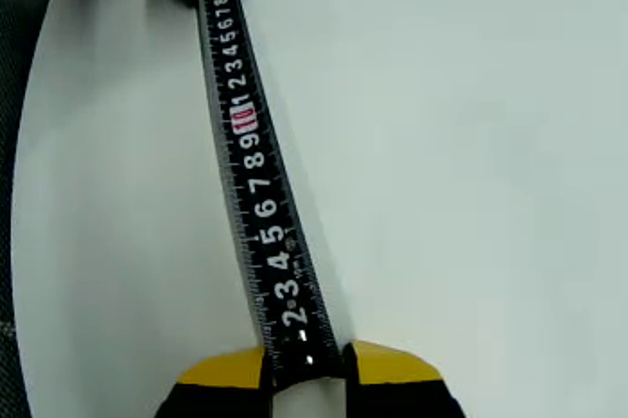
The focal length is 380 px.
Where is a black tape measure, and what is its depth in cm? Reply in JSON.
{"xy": [279, 275], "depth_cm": 12.6}
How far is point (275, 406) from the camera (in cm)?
11.8
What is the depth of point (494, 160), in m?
0.150
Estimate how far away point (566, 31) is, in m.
0.178
